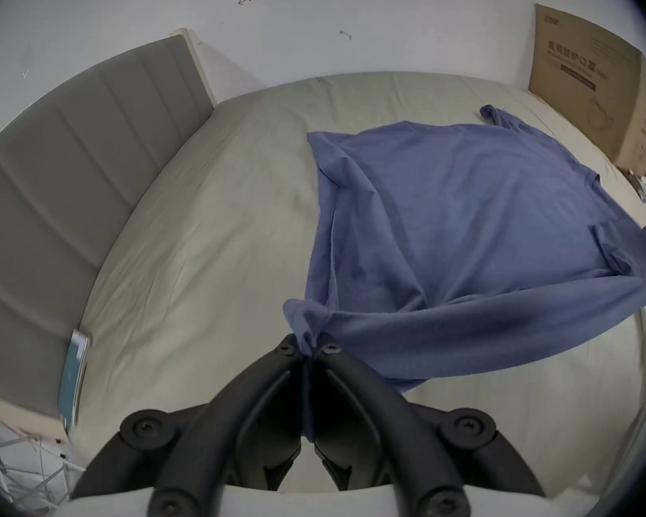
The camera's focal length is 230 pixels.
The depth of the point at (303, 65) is 66 centimeters.
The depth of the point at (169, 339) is 21 centimeters.
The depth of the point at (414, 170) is 29 centimeters.
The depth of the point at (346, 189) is 29 centimeters.
